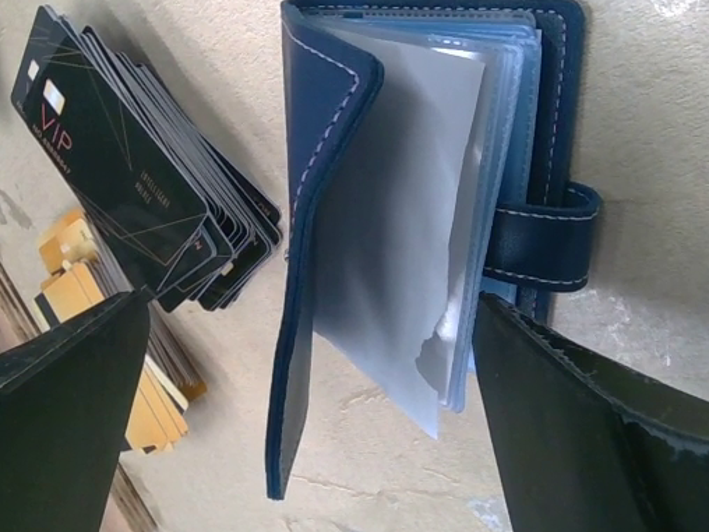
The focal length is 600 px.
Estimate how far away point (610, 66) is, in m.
0.132
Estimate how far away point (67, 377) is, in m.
0.104
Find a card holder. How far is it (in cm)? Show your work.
Location: (528, 235)
Opposite edges: (291, 243), (590, 254)
Size in pixels = √((590 - 291)² + (254 - 243)²) = 299 px
Actual size ≈ 6.8 cm
Depth = focal length × actual size / size in pixels = 600 × 6.8 / 299 = 13.6 cm
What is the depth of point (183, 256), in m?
0.201
